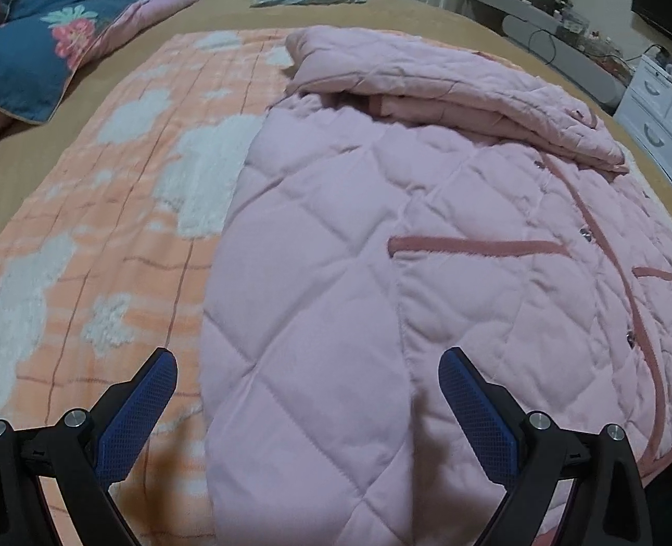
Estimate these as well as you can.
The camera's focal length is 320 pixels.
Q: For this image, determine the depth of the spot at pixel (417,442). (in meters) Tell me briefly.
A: The depth of the spot at pixel (417,442) is 0.118 m.
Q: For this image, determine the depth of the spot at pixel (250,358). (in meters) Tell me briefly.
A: The depth of the spot at pixel (250,358) is 0.119 m.
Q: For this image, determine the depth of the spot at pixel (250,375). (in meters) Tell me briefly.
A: The depth of the spot at pixel (250,375) is 0.115 m.
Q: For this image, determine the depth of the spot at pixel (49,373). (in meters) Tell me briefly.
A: The depth of the spot at pixel (49,373) is 0.124 m.
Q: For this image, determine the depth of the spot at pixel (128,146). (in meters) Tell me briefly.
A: The depth of the spot at pixel (128,146) is 0.256 m.
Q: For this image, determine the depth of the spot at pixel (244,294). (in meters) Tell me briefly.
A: The depth of the spot at pixel (244,294) is 0.136 m.
